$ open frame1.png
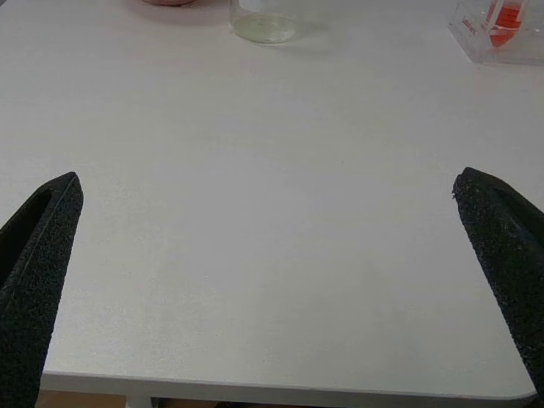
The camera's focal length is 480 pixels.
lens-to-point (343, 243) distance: 0.287 m.
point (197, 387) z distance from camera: 0.216 m.
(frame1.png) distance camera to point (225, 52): 0.445 m.
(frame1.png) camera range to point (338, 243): 0.286 m.
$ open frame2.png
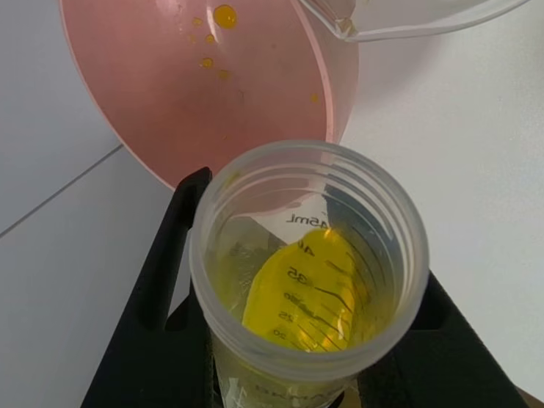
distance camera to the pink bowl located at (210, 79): 0.274 m.
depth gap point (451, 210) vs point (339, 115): 0.096 m.
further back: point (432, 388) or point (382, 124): Point (382, 124).
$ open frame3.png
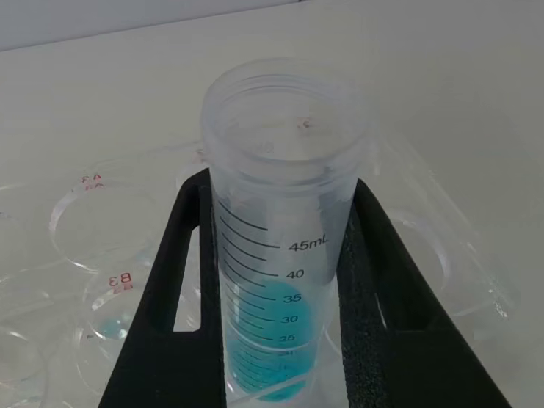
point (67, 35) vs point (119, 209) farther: Point (67, 35).
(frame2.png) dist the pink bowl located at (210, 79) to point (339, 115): 0.123 m.
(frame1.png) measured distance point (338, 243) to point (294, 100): 0.156 m.
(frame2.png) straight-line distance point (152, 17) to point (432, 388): 0.237 m.
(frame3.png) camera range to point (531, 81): 0.337 m.
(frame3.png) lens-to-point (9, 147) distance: 0.246 m.
